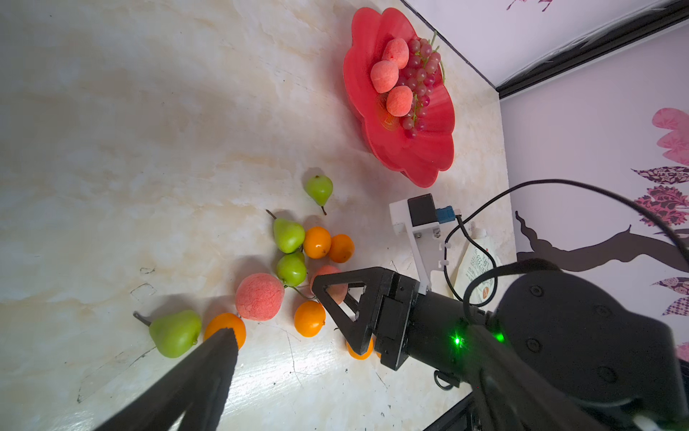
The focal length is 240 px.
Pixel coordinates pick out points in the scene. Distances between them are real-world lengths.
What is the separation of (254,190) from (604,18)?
91.4 cm

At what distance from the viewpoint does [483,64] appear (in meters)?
0.71

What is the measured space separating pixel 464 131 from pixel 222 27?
0.52 meters

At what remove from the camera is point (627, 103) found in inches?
23.18

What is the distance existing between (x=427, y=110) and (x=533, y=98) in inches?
21.40

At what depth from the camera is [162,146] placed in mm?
207

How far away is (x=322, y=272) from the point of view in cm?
25.8

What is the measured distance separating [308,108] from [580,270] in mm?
791

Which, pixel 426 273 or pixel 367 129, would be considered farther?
pixel 367 129

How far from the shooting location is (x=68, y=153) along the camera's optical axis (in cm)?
17.2

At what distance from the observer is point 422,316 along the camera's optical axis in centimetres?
20.2

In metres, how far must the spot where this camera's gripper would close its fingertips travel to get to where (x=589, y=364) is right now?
0.12

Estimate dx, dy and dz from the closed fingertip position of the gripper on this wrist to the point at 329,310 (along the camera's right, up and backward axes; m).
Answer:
(-0.016, -0.042, -0.133)

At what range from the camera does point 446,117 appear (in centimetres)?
43.6

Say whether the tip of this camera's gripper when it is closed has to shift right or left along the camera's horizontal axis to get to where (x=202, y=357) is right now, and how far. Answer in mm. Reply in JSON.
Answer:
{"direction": "left", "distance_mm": 48}

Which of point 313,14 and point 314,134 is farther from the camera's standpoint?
point 313,14

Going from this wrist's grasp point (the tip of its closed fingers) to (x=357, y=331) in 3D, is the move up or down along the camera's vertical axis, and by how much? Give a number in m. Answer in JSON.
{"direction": "down", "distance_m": 0.048}

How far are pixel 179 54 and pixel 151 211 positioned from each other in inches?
5.43

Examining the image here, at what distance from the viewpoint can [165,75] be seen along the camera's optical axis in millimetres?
215

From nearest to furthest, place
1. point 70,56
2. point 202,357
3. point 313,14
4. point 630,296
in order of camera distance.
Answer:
1. point 202,357
2. point 70,56
3. point 313,14
4. point 630,296

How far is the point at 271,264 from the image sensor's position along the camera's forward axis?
253 millimetres

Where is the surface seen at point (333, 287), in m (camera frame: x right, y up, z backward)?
(-0.015, -0.083, -0.260)

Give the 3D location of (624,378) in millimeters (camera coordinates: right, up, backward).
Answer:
(124, -73, -108)

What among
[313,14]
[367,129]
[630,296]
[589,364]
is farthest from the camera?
[630,296]

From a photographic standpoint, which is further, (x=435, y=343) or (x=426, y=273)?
(x=426, y=273)

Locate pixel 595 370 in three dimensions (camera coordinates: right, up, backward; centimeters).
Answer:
(11.6, -7.3, -11.2)

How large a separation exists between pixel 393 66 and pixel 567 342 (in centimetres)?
35.1
